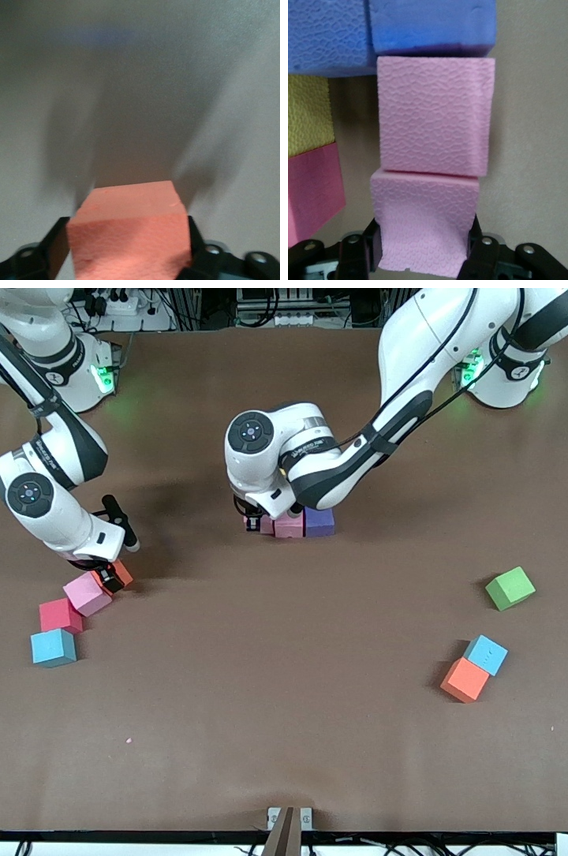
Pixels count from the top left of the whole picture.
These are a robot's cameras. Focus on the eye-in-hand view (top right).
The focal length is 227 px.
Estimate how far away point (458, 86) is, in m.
0.111
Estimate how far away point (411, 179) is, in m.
0.120
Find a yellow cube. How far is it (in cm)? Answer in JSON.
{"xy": [288, 111], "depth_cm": 14.4}
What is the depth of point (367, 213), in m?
0.203
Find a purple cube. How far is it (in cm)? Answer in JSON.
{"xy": [430, 26], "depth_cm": 10.8}
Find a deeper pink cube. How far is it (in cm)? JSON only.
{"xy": [291, 195], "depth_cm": 14.3}
